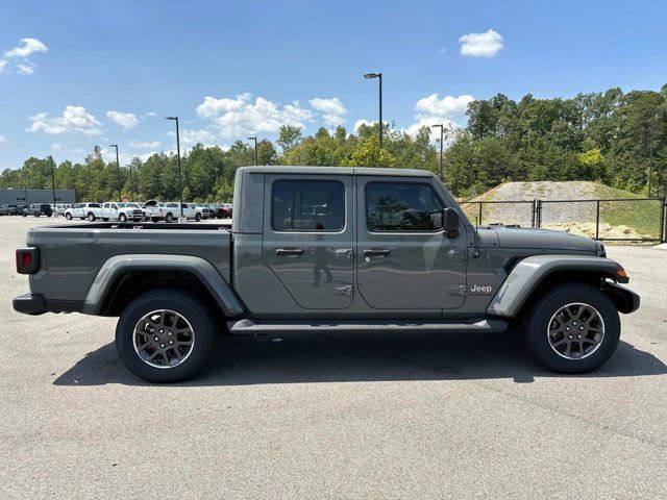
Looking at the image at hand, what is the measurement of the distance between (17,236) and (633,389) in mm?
26718

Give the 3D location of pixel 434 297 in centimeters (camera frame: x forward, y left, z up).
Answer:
(438, -96, -45)

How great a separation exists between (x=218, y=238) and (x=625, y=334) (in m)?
5.02

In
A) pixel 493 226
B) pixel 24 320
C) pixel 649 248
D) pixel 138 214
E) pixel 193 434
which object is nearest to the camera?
pixel 193 434

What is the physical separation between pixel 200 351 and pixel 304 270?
3.94ft

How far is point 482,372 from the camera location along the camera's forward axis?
448 cm

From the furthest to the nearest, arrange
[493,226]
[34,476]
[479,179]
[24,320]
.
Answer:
[479,179]
[24,320]
[493,226]
[34,476]

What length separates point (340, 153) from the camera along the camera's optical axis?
2992 inches

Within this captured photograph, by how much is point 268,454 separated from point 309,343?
2495mm

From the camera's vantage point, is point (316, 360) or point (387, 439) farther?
point (316, 360)

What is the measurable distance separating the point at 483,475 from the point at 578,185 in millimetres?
40082

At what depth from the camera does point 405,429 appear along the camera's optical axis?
3342 millimetres

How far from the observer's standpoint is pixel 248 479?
9.03 feet

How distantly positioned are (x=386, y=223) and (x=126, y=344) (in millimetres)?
2629

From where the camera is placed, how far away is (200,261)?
4.15 metres

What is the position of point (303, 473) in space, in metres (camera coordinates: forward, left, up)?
(2.81, 0.18, -1.36)

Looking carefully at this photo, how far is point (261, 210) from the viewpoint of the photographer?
4.31 metres

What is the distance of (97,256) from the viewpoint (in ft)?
13.7

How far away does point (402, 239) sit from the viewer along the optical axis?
4.33 meters

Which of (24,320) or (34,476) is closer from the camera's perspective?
(34,476)

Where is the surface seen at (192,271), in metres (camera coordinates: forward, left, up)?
(4.09, 1.25, -0.19)

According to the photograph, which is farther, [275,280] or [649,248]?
[649,248]

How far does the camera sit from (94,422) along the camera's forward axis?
11.4 ft
